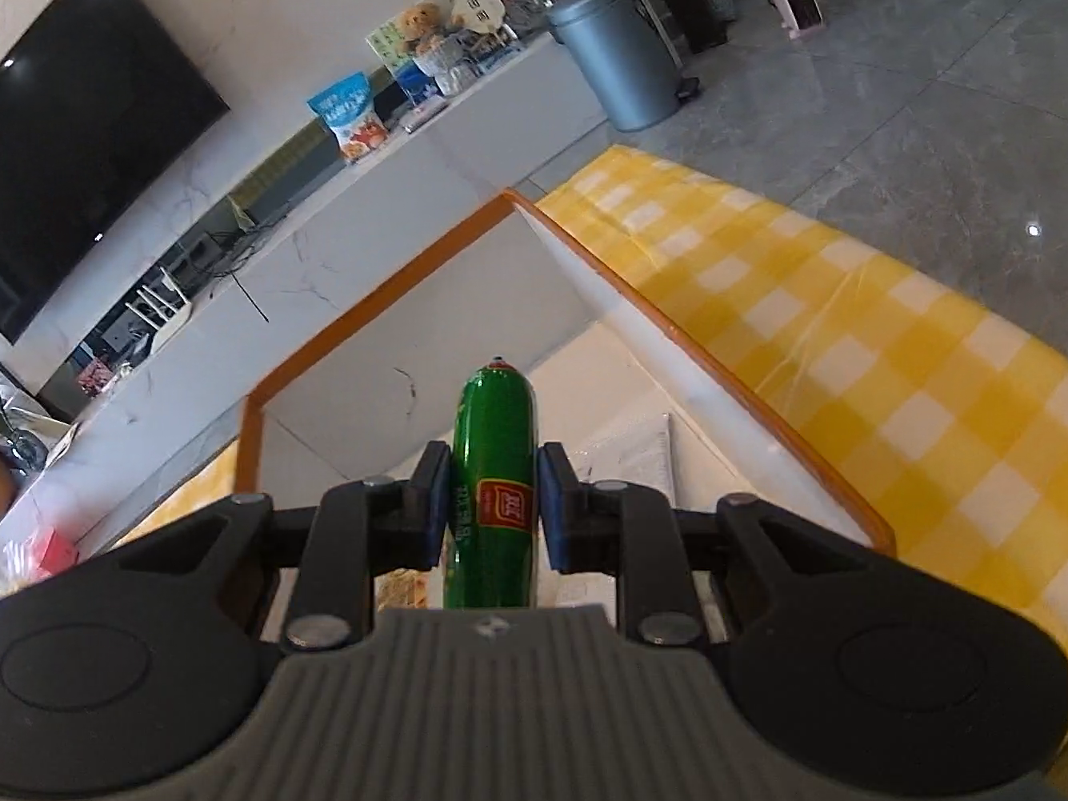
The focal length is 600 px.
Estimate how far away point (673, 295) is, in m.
0.371
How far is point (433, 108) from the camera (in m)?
1.616
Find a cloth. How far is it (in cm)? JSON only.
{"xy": [1001, 463], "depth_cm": 17.6}
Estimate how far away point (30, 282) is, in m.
1.537
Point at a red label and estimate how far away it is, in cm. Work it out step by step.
Location: (503, 500)
Edge pixels: (477, 501), (531, 507)
Apparent span = √((531 − 477)² + (507 − 501)²) = 54 px
Real span ≈ 1.1 cm
Depth = focal length × real span ÷ apparent span = 600 × 1.1 ÷ 54 = 12.2 cm
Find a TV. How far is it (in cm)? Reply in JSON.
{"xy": [94, 98], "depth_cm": 138.1}
